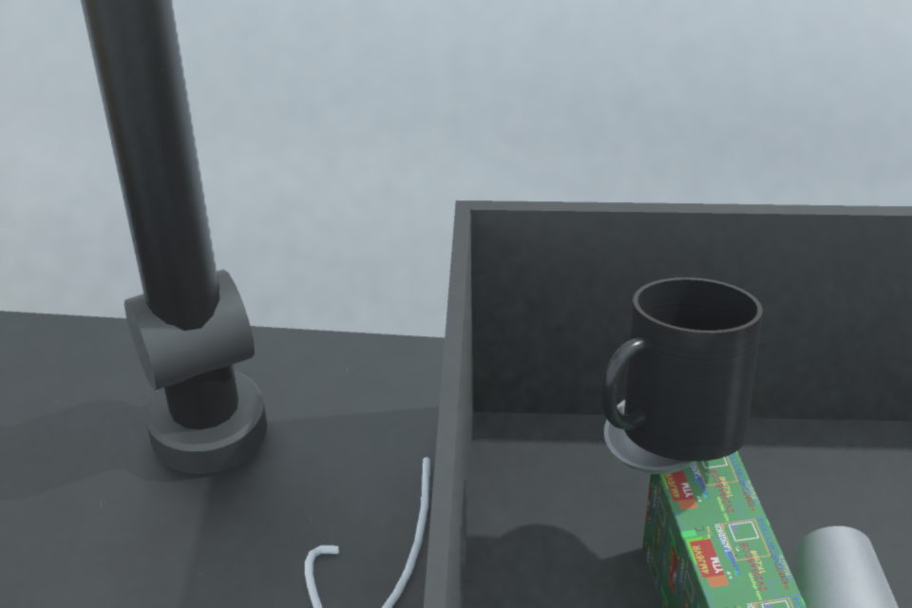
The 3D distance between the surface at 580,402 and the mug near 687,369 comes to 0.9 feet.
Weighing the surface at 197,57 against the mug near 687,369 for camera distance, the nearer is the mug near 687,369.
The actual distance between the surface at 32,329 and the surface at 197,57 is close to 1.1 feet.
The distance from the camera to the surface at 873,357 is 3.6 feet.
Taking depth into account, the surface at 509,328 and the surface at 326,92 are 1.4 feet apart.
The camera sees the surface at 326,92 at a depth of 4.6 feet.
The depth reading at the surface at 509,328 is 3.6 feet.
